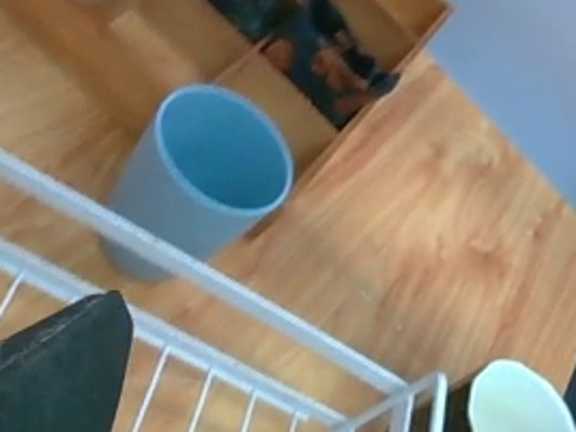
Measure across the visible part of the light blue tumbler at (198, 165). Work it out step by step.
Physical size ≈ 7.9 cm
Endpoints: (145, 134), (273, 209)
Apparent size = √((273 - 145)² + (209 - 134)²) = 148 px
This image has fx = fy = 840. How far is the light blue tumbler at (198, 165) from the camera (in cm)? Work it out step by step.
Depth = focal length · physical size / apparent size = 840 · 7.9 / 148 = 44.8 cm
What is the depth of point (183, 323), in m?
0.489
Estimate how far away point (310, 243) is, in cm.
58.5
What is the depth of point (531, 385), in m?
0.474
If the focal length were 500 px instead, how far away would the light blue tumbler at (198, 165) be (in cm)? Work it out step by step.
Depth = focal length · physical size / apparent size = 500 · 7.9 / 148 = 26.7 cm
